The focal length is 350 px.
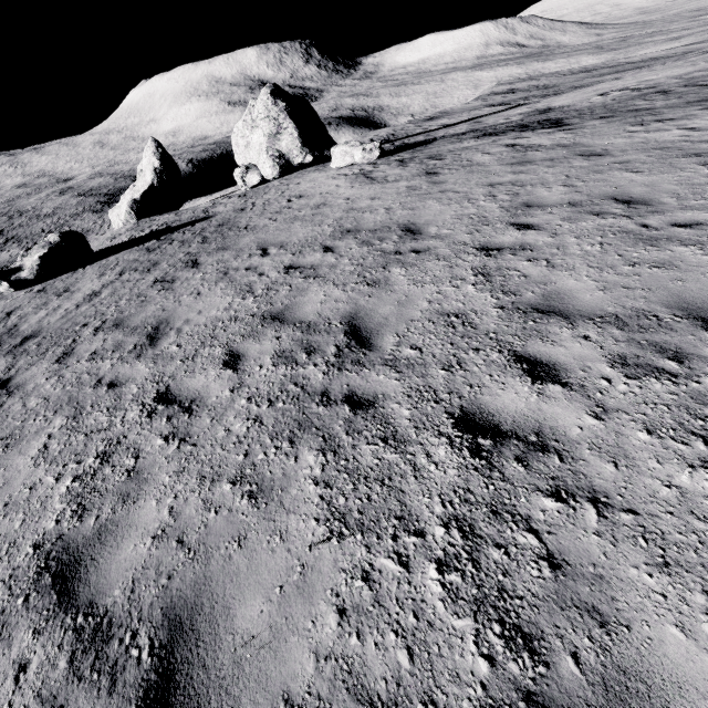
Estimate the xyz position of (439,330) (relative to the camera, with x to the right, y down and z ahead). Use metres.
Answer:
(1.16, -0.32, 4.78)

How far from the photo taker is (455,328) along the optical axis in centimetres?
473

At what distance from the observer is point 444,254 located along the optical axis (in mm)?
6598

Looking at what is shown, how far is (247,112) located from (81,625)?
30.7m

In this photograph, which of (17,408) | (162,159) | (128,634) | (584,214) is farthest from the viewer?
(162,159)

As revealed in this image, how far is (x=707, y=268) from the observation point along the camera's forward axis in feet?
14.8

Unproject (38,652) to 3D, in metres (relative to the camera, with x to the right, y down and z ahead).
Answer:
(-2.38, 2.25, 2.67)

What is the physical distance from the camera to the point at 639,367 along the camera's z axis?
3.52 m

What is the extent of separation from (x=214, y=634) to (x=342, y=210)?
35.2 feet

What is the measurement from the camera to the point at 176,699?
227 cm

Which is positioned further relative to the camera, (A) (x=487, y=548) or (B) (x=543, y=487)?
(B) (x=543, y=487)

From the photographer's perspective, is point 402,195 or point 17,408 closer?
point 17,408

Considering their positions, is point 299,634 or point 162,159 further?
point 162,159

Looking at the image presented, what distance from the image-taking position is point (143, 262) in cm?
1163

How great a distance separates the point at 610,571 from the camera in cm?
230

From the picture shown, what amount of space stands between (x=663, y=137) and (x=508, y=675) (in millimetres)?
12684

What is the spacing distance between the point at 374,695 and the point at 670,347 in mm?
4058

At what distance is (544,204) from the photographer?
7406mm

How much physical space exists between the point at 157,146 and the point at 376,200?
89.6ft

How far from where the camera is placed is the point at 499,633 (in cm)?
219

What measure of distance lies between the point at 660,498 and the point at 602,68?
9281cm

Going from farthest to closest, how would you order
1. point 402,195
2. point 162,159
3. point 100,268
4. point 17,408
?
1. point 162,159
2. point 100,268
3. point 402,195
4. point 17,408

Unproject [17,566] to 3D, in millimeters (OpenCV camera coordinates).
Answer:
(-3137, 1983, 3297)
